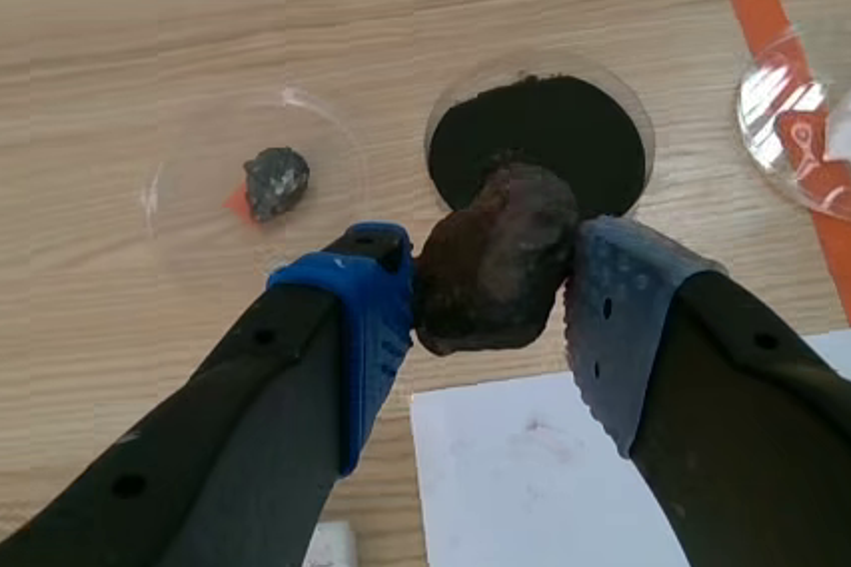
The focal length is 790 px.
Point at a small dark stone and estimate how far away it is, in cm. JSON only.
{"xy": [496, 262], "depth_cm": 14.1}
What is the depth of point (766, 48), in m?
0.327
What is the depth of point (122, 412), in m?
0.285
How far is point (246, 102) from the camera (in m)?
0.336
